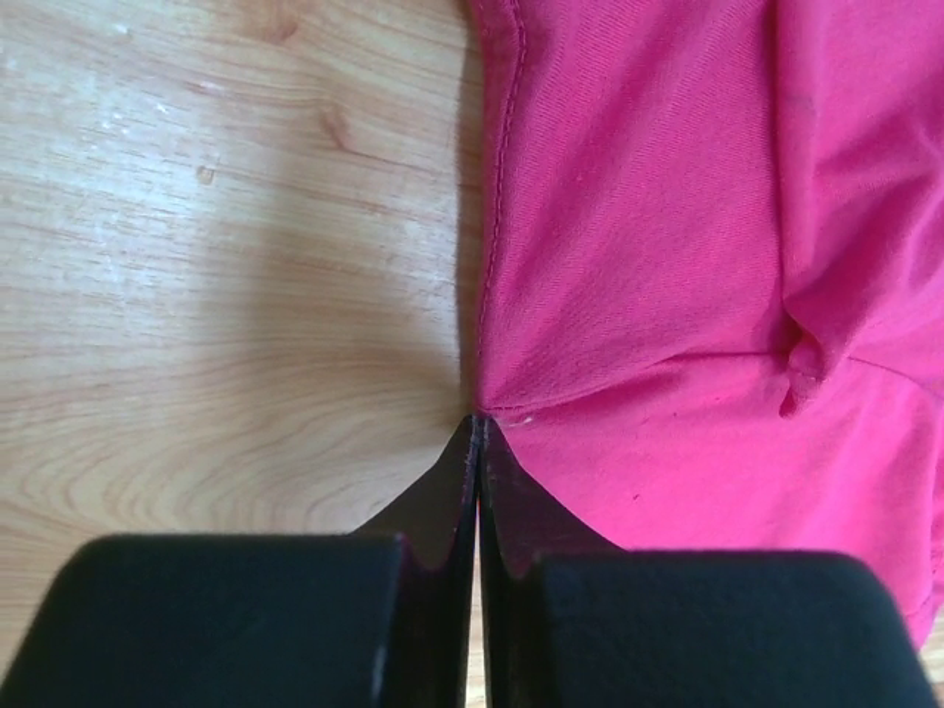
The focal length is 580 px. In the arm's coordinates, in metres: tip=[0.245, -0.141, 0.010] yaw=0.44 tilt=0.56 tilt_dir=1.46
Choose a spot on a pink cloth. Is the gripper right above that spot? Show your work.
Pink cloth: pixel (713, 328)
Going straight down, the gripper lands at: (475, 433)
Gap right in the picture ~ 0.067 m
Gap up in the picture ~ 0.024 m
Picture right, in the arm's axes = (cos(yaw), sin(yaw)) = (cos(0.44), sin(0.44)) = (0.905, 0.426)
Picture up, in the arm's axes = (-sin(yaw), cos(yaw)) = (-0.426, 0.905)
Move = gap right * picture right + gap up * picture up = 0.067 * (0.905, 0.426) + 0.024 * (-0.426, 0.905) = (0.050, 0.050) m
Target = tip + move = (0.245, -0.141) + (0.050, 0.050) = (0.295, -0.091) m
Distance to move = sqrt(0.050**2 + 0.050**2) = 0.071 m
Lined up (within 0.02 m)? 0.071 >= 0.02, so no
